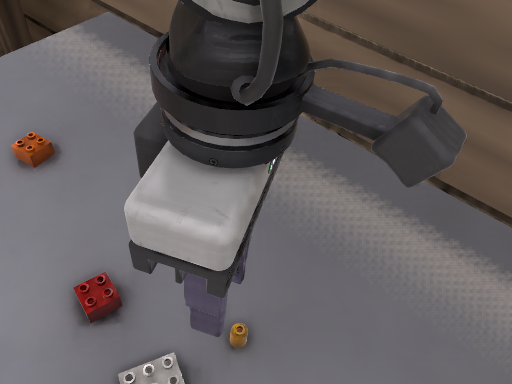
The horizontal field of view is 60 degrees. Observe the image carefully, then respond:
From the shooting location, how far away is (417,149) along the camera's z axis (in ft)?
0.532

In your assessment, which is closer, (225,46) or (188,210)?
(225,46)

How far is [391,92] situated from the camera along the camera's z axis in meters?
0.596

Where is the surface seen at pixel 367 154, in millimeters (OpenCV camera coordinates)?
(150, -50, 593)

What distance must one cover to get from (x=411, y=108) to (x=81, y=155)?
467mm

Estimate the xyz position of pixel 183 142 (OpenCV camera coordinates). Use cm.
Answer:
(-3.1, -2.1, 18.8)

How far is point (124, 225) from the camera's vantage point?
0.483 metres

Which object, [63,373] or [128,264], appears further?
[128,264]

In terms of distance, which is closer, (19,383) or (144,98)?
(19,383)

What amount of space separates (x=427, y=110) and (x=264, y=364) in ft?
0.996

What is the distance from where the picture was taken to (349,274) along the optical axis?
467 millimetres

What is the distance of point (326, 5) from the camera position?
0.581m

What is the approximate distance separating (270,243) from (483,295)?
0.230 m

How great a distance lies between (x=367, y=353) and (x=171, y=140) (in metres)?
0.312

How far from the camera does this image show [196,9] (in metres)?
0.143

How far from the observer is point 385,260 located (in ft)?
1.583

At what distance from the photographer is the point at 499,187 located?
0.578m

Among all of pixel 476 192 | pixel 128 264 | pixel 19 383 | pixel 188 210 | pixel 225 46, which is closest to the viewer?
pixel 225 46

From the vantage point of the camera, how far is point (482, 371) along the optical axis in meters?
0.410

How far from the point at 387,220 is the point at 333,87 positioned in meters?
0.232

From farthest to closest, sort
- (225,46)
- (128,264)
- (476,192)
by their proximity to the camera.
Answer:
(476,192) > (128,264) > (225,46)

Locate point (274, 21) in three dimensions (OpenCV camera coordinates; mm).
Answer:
(5, -49, 127)
